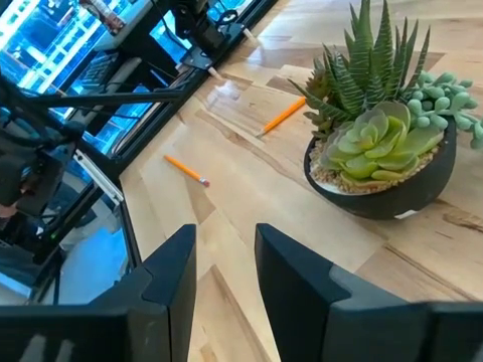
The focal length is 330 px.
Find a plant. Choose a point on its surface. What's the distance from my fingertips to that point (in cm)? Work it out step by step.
Where the fingertips would meet: pixel (229, 237), depth ≈ 10.9 cm
Plant: pixel (374, 149), depth ≈ 20.8 cm
Ahead = object depth - fingertip depth = 20.8 - 10.9 = 9.9 cm
Right of the fingertips ≈ 10.3 cm
Down from the fingertips ≈ -3.9 cm
Total distance = √(ahead² + right² + down²) = √(9.9² + 10.3² + (-3.9)²) = 14.8 cm
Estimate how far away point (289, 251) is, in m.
0.083
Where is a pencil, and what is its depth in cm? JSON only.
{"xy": [170, 159], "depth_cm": 59.0}
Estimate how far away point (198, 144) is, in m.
0.559
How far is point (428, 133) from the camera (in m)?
0.203
